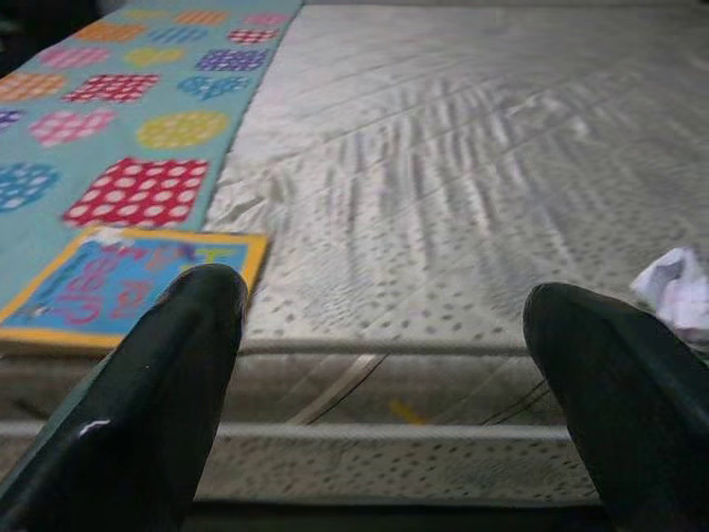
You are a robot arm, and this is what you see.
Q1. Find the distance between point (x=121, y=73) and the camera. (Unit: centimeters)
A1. 85.3 cm

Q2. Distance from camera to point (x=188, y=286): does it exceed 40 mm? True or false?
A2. true

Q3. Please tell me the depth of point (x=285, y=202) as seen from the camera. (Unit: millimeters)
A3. 521 mm

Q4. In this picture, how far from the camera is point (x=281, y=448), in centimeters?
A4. 38.2 cm

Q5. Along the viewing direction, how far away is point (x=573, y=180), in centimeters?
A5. 55.2 cm

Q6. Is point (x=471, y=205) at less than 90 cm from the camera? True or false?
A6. true

